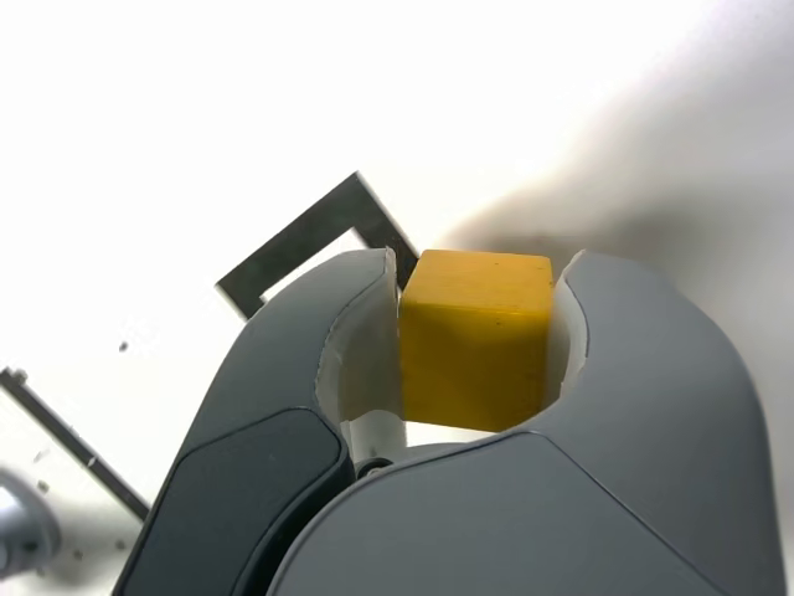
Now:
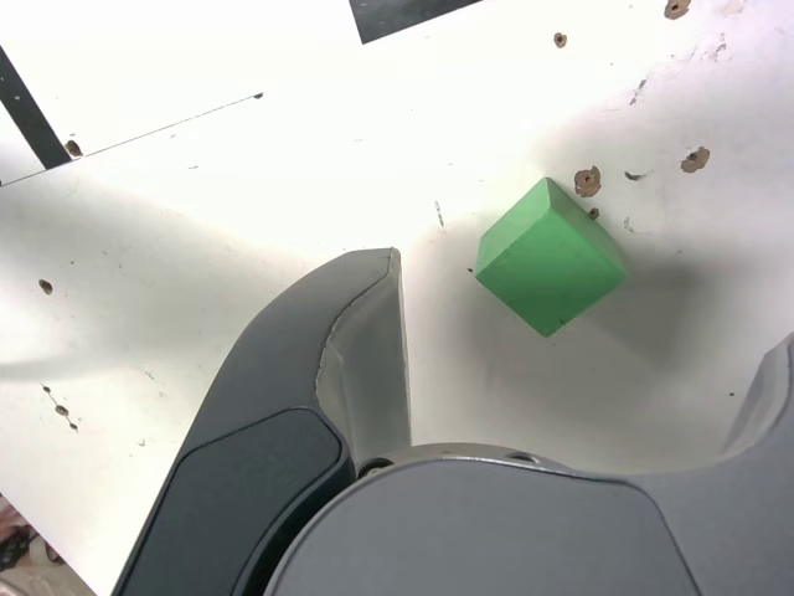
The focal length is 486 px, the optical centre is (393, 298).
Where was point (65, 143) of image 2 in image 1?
hidden
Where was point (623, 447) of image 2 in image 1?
out of view
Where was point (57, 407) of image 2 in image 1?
out of view
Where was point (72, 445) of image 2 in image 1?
out of view
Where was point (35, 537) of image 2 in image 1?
out of view
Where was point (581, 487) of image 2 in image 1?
on the gripper
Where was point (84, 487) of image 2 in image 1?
out of view
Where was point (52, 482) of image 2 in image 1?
out of view
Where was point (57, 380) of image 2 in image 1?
out of view
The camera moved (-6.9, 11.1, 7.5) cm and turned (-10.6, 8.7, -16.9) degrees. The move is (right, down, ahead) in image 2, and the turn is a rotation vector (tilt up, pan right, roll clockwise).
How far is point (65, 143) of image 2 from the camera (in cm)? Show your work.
Same point in image 1: hidden, so can't triangulate
Depth by eye ≈ 24.7 cm
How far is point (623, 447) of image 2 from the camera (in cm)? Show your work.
Same point in image 1: out of view, so can't triangulate
Depth by eye ≈ 26.5 cm
